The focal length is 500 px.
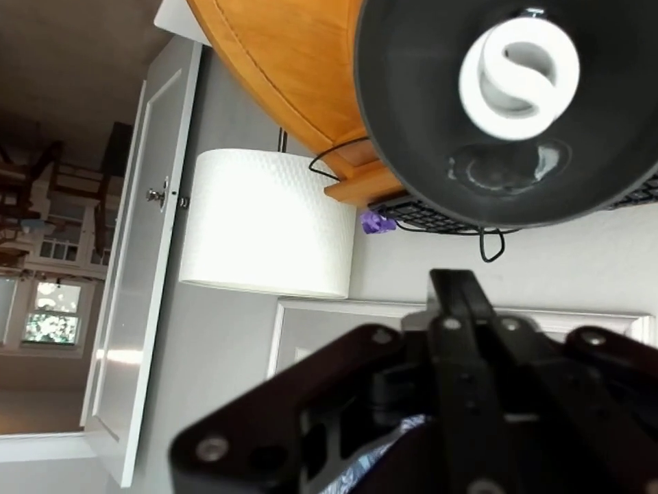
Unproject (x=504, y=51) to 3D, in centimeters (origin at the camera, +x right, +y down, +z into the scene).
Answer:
(6.7, -7.4, 18.8)

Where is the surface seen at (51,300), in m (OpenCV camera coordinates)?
(-3.291, 0.641, 6.182)

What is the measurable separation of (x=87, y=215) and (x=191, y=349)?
462.3 centimetres

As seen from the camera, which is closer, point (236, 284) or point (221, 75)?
point (236, 284)

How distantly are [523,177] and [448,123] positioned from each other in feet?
0.128

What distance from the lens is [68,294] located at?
6.275 m

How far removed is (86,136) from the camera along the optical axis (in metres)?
4.718

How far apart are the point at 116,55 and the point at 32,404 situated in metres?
3.988

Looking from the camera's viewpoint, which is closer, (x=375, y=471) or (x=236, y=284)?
(x=375, y=471)

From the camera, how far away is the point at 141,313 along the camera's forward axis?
7.293 ft

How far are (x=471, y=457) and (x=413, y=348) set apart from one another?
5.2 cm

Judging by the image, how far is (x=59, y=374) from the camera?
6162 millimetres

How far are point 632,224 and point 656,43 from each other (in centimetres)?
47.6

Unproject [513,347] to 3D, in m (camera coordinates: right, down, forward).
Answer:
(0.043, 0.023, 0.115)

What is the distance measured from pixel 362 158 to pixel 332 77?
0.393ft

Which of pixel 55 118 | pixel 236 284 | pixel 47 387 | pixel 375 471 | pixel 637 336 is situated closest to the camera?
pixel 375 471

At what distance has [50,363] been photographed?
613.5 centimetres

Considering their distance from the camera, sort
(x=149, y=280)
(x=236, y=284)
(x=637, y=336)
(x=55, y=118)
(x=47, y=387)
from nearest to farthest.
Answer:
(x=637, y=336), (x=236, y=284), (x=149, y=280), (x=55, y=118), (x=47, y=387)

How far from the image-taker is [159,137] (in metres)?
2.638

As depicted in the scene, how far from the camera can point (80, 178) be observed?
209.60 inches

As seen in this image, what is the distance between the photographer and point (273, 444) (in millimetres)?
88

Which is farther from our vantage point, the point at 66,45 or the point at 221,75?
the point at 66,45

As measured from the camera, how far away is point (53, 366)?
614.7 cm
